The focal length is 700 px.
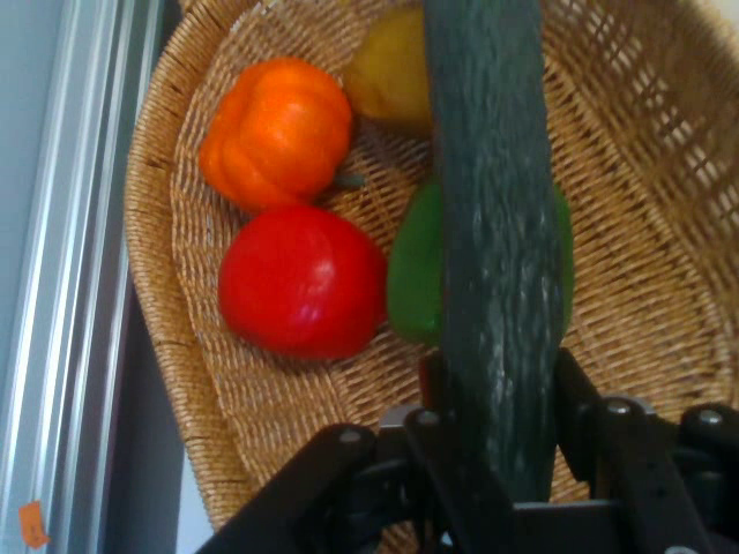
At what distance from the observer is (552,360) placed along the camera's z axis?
6.39 inches

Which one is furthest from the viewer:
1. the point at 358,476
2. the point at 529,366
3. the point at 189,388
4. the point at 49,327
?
the point at 49,327

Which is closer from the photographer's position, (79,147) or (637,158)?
(637,158)

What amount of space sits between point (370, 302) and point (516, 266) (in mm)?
143

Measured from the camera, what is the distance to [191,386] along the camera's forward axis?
0.995 ft

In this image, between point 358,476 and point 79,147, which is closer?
point 358,476

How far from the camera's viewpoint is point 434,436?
12.7 centimetres

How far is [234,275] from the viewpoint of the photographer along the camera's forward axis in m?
0.30

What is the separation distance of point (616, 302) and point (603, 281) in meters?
0.01

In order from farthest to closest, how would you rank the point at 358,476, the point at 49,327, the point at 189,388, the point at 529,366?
the point at 49,327 → the point at 189,388 → the point at 529,366 → the point at 358,476

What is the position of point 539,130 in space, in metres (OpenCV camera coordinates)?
(0.041, -0.035, 0.169)

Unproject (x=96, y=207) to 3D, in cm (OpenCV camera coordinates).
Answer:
(-17.2, -4.3, 44.3)

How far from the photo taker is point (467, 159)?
0.547 feet

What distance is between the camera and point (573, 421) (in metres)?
0.15

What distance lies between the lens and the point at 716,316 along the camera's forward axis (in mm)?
283

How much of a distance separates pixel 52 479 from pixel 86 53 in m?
0.27

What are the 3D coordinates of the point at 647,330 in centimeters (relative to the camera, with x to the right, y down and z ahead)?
(11.5, 2.3, 29.2)

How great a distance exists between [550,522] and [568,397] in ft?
0.15

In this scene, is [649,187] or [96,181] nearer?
[649,187]

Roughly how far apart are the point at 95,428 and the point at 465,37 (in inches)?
14.24

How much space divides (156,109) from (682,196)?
24.9 centimetres

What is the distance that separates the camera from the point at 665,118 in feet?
0.98

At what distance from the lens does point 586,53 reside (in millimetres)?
322
